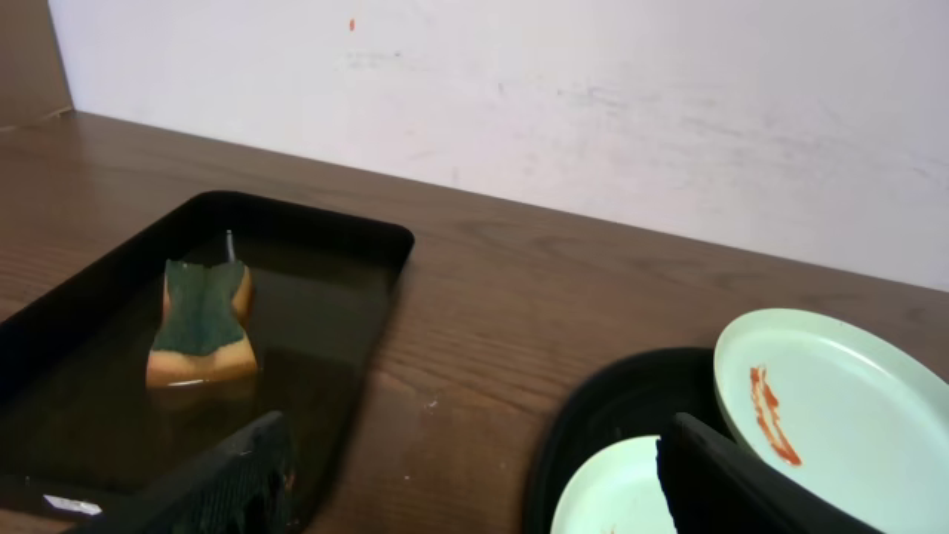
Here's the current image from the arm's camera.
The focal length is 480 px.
### Quick one: left or right to back the gripper off from the small rectangular tray at (97, 435)?
right

### which way should the gripper go, right or left, to line up with the green-faced yellow scrub sponge?
left

### Picture-wise, does getting the small rectangular tray at (97, 435) to the green-faced yellow scrub sponge require moving it down or up?
up

